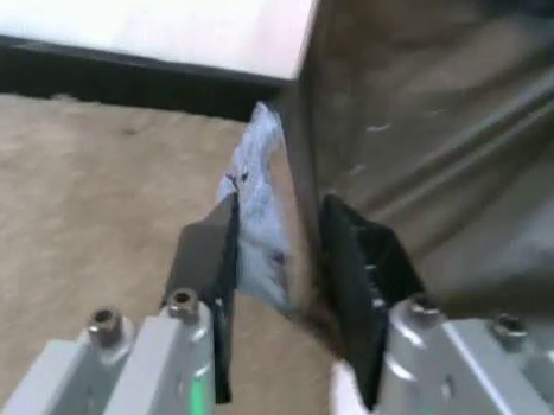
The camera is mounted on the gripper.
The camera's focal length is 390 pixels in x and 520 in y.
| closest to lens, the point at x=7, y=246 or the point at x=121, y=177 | the point at x=7, y=246 |
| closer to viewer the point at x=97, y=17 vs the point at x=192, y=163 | the point at x=97, y=17 |
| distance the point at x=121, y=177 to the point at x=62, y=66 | 108 mm |
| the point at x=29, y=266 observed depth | 318 mm |
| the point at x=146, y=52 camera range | 404 mm |
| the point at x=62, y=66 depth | 391 mm |
